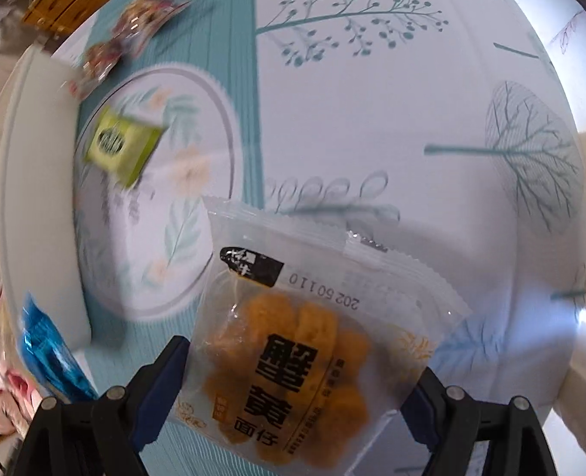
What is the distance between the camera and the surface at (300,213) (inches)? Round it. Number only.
5

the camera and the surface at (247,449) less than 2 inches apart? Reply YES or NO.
NO

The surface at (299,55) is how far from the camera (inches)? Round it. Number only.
5

